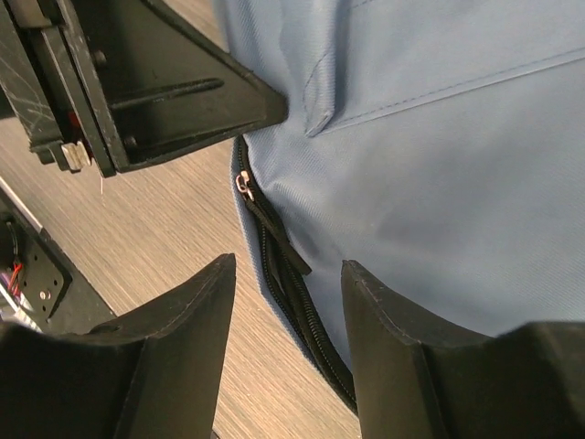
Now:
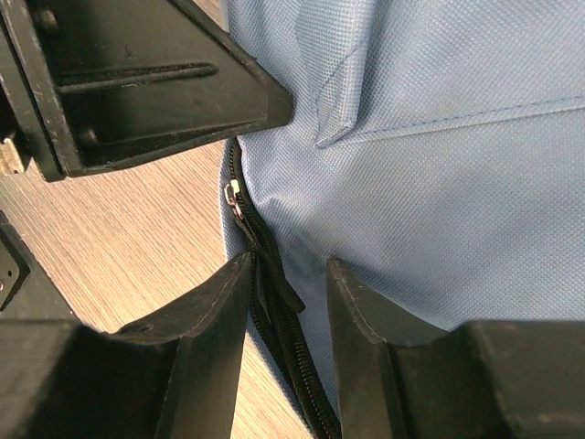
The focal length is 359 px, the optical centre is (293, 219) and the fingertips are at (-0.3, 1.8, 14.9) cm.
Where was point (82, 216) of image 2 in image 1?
[115, 225]
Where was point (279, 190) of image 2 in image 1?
[280, 176]
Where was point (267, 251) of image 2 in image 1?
[275, 228]
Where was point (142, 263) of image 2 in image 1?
[170, 261]
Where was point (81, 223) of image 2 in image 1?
[114, 231]
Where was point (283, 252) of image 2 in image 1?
[289, 228]
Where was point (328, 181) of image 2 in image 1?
[318, 161]
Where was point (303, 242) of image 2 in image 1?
[305, 218]
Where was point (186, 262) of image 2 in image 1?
[208, 255]
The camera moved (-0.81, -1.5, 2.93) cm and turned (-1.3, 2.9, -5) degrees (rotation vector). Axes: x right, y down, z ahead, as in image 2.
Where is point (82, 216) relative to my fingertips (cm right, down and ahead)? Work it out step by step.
Same point in image 1: (115, 225)
Lens distortion: small
Without the rotation = (115, 225) rotated by (1.3, -2.9, 5) degrees = (92, 200)
Disparity in y = 200 - 216 = -16 px
Pixels from centre = 200 - 219 = -19 px
Depth = (focal length · move down - pixels from centre · move ahead) / disparity = (359 · (-1.5) - (-19) · 2.93) / (-16) = (-538.5 - (-55.67)) / (-16) = -482.83 / (-16) = 30.2 cm
Right of the camera ≈ -18.0 cm
Down from the camera ≈ -0.2 cm
Offset = (right, down, depth) - fingertips = (-18.0, -0.2, 30.2) - (-0.3, 1.8, 14.9) = (-17.7, -2.0, 15.3) cm
Is that point where the fingertips would close? no
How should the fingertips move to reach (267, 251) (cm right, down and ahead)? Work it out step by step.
Same point in image 1: (275, 228)
Lens distortion: small
Without the rotation = (275, 228) rotated by (1.3, -2.9, 5) degrees = (256, 217)
Disparity in y = 217 - 251 = -34 px
Pixels from centre = 217 - 219 = -2 px
Depth = (focal length · move down - pixels from centre · move ahead) / disparity = (359 · (-1.5) - (-2) · 2.93) / (-34) = (-538.5 - (-5.86)) / (-34) = -532.64 / (-34) = 15.7 cm
Right of the camera = (x - centre x) · depth / focal length = (267 - 293) · 15.7 / 359 = -1.1 cm
Down from the camera = (y - centre y) · depth / focal length = (251 - 219) · 15.7 / 359 = 1.4 cm
Offset = (right, down, depth) - fingertips = (-1.1, 1.4, 15.7) - (-0.3, 1.8, 14.9) = (-0.8, -0.4, 0.8) cm
Is that point where the fingertips would close? maybe
